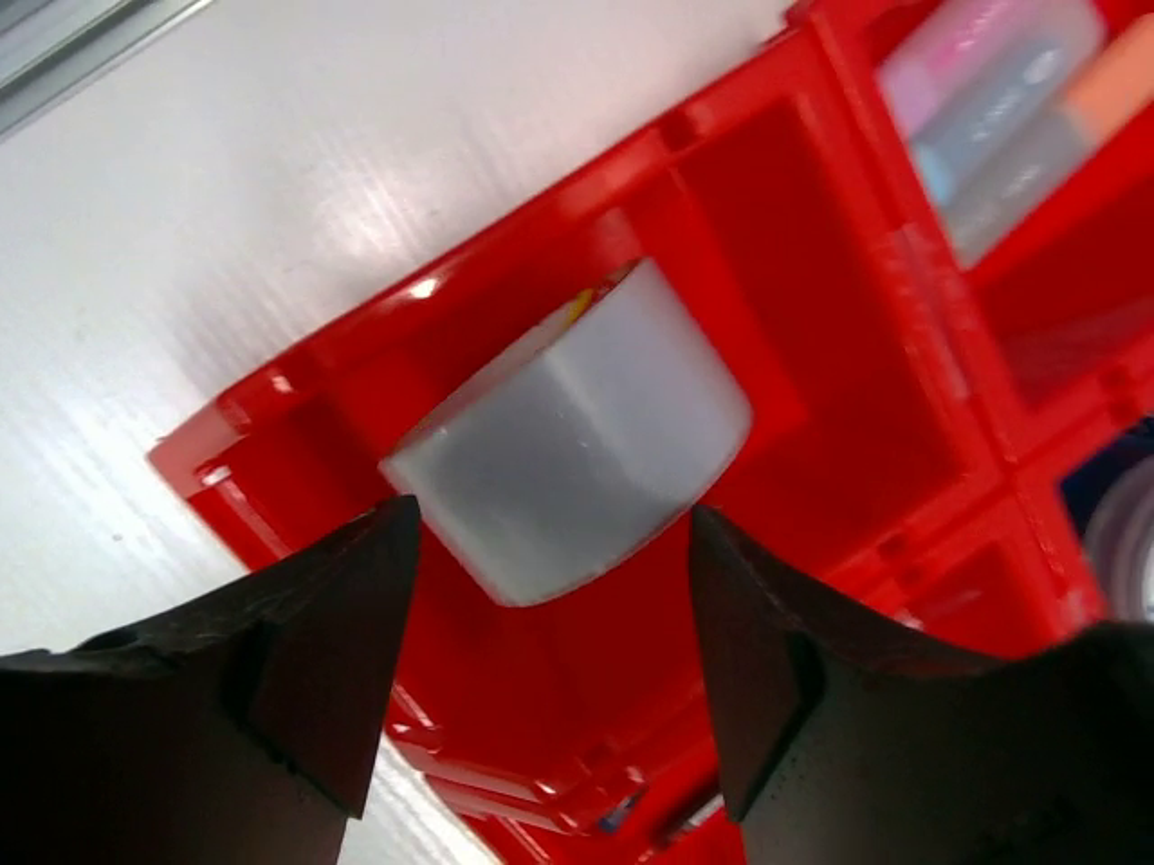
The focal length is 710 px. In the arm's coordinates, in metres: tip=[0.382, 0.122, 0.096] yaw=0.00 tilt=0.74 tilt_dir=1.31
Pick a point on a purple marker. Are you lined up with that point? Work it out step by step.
Purple marker: at (963, 35)
Going straight down, the gripper lands at: (545, 514)
Gap right in the picture ≈ 0.139 m
Gap up in the picture ≈ 0.127 m
Picture right, in the arm's axes = (cos(yaw), sin(yaw)) = (cos(0.00), sin(0.00)) = (1.000, 0.000)
Picture up, in the arm's axes = (-sin(yaw), cos(yaw)) = (0.000, 1.000)
Move = gap right × picture right + gap up × picture up = 0.139 × (1.000, 0.000) + 0.127 × (0.000, 1.000) = (0.139, 0.127) m
Target = tip + move = (0.382, 0.122) + (0.139, 0.127) = (0.521, 0.249) m
Length of the move = √(0.139² + 0.127²) = 0.188 m
Lined up (within 0.02 m)? 0.188 ≥ 0.02, so no
